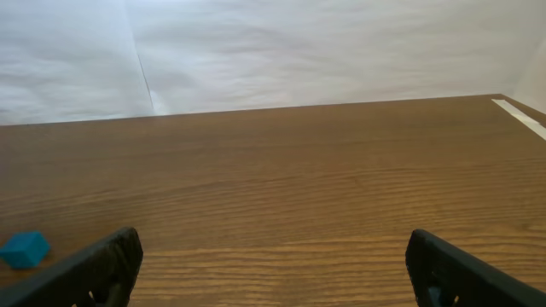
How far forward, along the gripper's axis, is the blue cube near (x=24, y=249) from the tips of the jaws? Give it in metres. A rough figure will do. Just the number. 0.13
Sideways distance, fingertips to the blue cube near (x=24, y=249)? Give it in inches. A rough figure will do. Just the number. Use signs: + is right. -10
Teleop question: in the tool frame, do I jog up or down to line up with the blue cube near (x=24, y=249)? down
